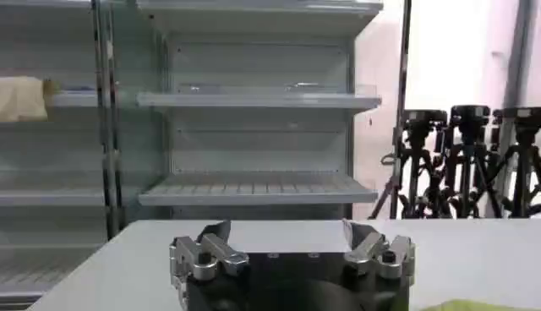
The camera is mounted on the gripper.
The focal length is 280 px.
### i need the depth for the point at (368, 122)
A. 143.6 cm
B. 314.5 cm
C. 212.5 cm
A. 143.6 cm

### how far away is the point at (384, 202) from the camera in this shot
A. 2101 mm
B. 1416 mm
B. 1416 mm

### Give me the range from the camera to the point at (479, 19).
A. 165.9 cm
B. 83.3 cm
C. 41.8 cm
A. 165.9 cm

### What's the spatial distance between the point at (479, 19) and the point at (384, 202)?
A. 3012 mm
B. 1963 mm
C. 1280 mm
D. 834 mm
C. 1280 mm

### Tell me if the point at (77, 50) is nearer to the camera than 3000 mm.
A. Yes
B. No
A. Yes

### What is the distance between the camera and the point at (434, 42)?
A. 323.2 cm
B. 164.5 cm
B. 164.5 cm

